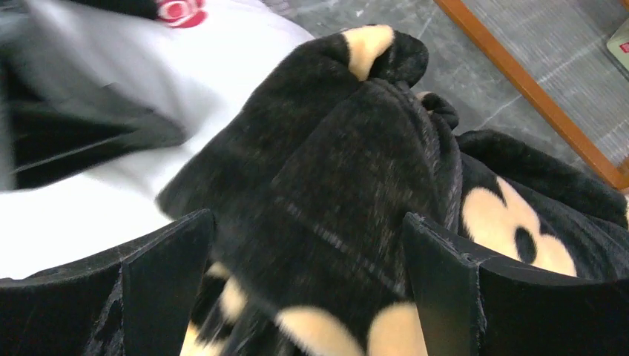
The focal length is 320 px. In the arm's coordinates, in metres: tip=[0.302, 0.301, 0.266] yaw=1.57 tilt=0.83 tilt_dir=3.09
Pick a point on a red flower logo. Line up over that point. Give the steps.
Red flower logo: pixel (177, 18)
Going straight down, the gripper lands at: (307, 216)
Error right in the picture ≈ -0.081 m
Error up in the picture ≈ 0.116 m
Picture right, in the arm's axes = (cos(yaw), sin(yaw)) = (cos(1.57), sin(1.57)) = (0.001, 1.000)
Picture up, in the arm's axes = (-sin(yaw), cos(yaw)) = (-1.000, 0.001)
Move = error right × picture right + error up × picture up = -0.081 × (0.001, 1.000) + 0.116 × (-1.000, 0.001) = (-0.116, -0.081) m
New position = tip + move = (0.302, 0.301) + (-0.116, -0.081) = (0.186, 0.220) m
Length of the move = √((-0.116)² + (-0.081)²) = 0.141 m
Lined up before the move (within 0.02 m)? 0.141 ≥ 0.02, so no
